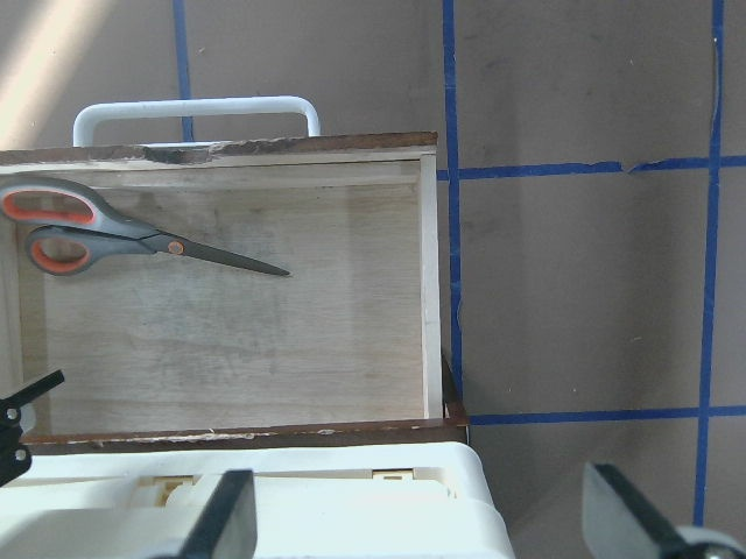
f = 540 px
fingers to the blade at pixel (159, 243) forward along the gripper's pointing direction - 22.4cm
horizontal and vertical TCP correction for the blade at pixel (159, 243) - 16.5cm left and 6.1cm up
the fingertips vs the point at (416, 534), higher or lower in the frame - higher
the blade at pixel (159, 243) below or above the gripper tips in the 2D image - above
